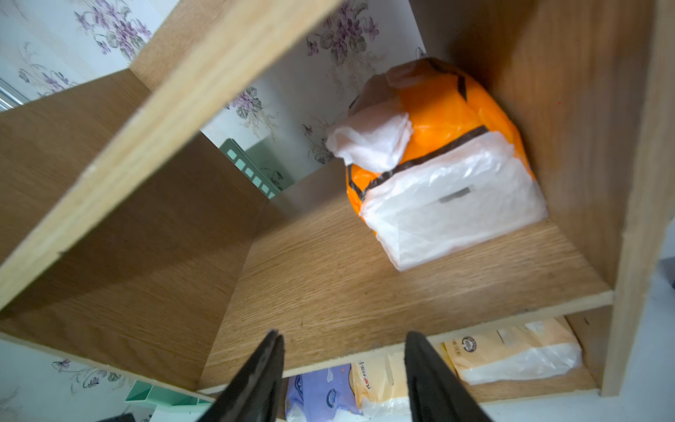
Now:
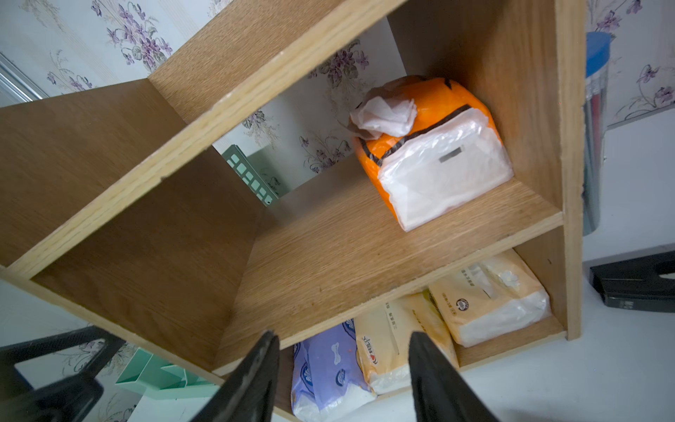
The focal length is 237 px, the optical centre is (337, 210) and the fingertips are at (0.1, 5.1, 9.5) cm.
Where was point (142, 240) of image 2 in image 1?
[118, 260]
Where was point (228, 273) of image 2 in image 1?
[220, 281]
